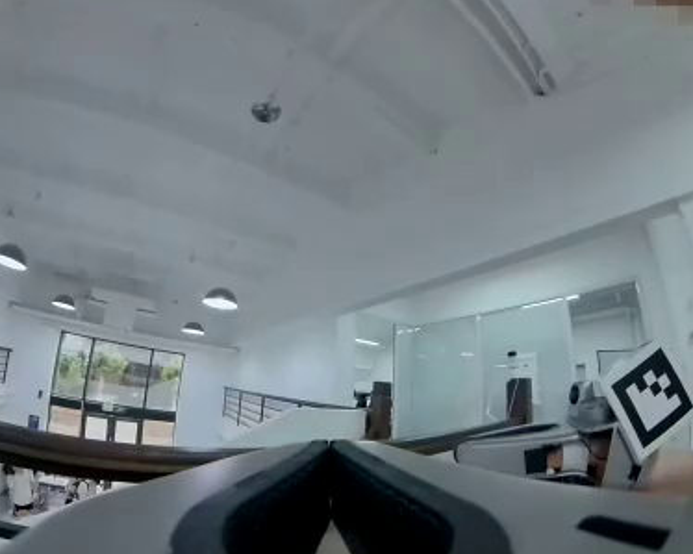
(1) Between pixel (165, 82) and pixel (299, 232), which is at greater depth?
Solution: The more distant is pixel (299, 232).
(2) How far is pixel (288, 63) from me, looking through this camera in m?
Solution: 2.16 m or so.
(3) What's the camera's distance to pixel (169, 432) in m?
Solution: Estimated at 5.39 m.
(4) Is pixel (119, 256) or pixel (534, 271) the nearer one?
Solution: It's pixel (534, 271).
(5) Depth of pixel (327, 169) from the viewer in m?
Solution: Around 3.40 m.
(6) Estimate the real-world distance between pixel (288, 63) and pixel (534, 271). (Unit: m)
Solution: The distance is about 3.77 m.
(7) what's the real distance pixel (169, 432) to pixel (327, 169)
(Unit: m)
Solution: I get 6.73 m.
